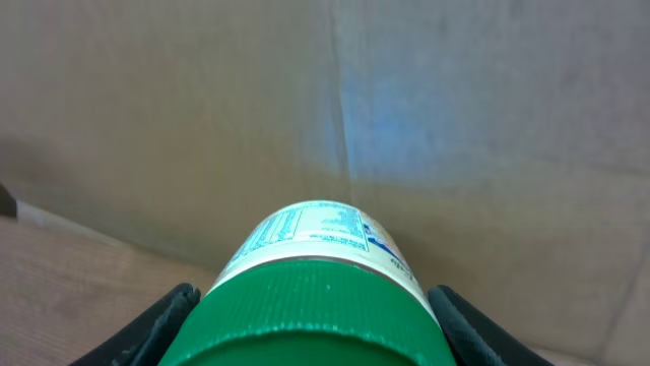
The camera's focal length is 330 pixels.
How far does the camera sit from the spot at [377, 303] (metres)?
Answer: about 0.063 m
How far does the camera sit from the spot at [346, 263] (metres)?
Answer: about 0.073 m
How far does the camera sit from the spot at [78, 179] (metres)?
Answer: about 0.349 m
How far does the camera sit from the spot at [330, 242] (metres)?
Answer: about 0.081 m
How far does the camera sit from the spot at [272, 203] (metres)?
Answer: about 0.238 m
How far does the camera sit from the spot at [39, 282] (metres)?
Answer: about 0.317 m
